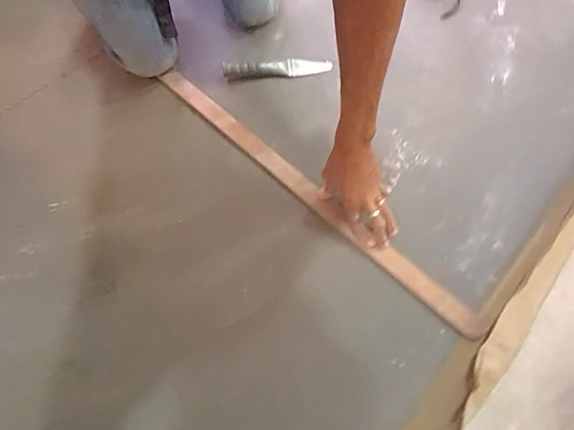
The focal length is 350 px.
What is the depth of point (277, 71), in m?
0.65
